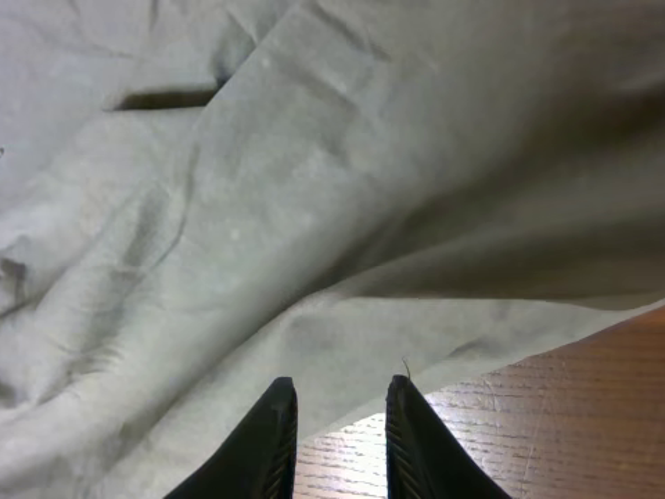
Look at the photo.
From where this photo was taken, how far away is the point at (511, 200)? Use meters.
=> Approximately 0.165 m.
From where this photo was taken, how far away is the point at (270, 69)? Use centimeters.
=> Approximately 19.4 cm.
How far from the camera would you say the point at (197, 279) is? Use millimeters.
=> Approximately 218 mm.
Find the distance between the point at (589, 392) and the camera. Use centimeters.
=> Approximately 17.0 cm.
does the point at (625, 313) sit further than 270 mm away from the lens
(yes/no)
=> No.
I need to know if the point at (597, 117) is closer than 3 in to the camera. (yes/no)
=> No.
